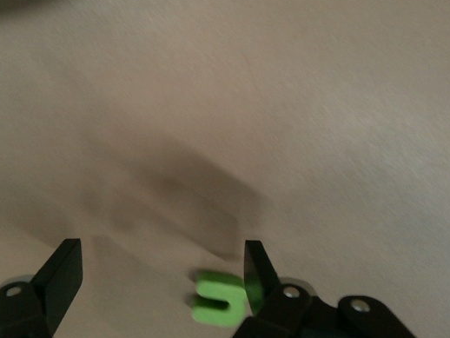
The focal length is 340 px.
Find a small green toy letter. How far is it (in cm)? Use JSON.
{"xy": [218, 306], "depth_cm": 16.4}
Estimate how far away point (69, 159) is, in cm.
15.8
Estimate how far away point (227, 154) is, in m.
0.15
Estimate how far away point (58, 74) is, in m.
0.15
